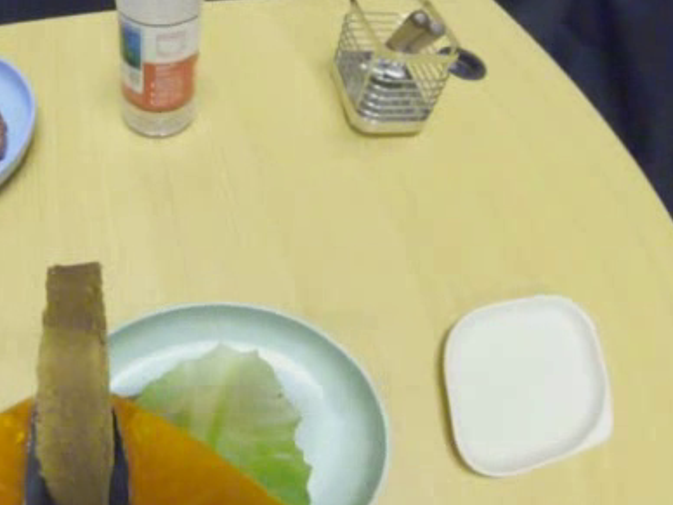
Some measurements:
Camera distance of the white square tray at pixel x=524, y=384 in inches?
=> About 15 inches from the camera.
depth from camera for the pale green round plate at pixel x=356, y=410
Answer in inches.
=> 13 inches from the camera.
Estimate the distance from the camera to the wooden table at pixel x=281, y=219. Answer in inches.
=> Approximately 17 inches.
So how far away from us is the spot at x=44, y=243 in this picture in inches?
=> I'd say 14 inches.
